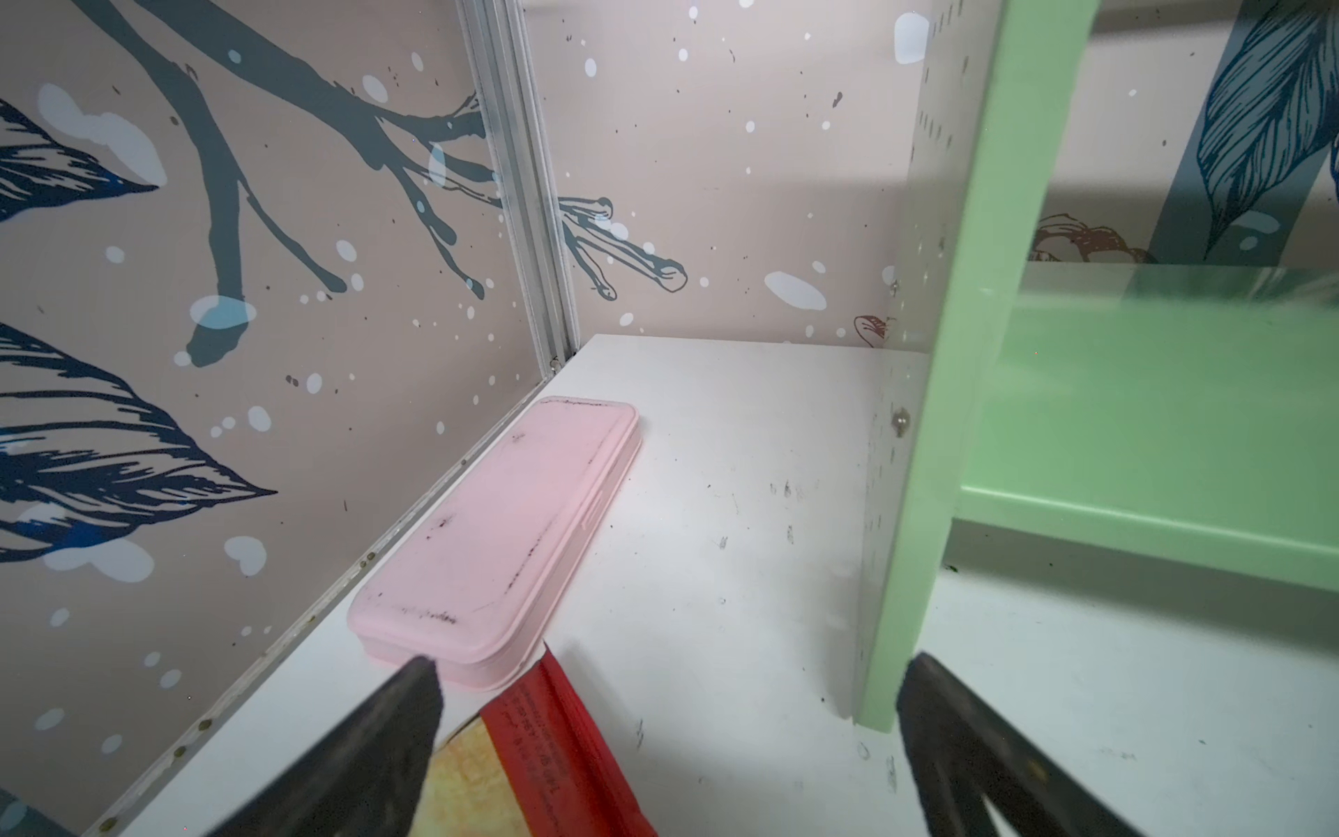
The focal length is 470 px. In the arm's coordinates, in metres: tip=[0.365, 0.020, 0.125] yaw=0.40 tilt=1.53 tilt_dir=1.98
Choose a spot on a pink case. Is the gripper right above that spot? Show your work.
Pink case: pixel (462, 594)
Going straight down, the gripper lands: below the picture
Gap right in the picture: about -0.103 m
Gap up in the picture: about 0.097 m
Picture right, in the arm's axes = (cos(yaw), sin(yaw)) = (cos(0.40), sin(0.40)) = (0.921, 0.389)
Picture up, in the arm's axes = (-sin(yaw), cos(yaw)) = (-0.389, 0.921)
Move = gap right * picture right + gap up * picture up = -0.103 * (0.921, 0.389) + 0.097 * (-0.389, 0.921) = (-0.133, 0.049) m
Target = tip + move = (0.365, 0.020) + (-0.133, 0.049) = (0.232, 0.069) m
Distance to move = sqrt((-0.133)^2 + 0.049^2) = 0.142 m
Lined up (within 0.02 m)? 0.142 >= 0.02, so no
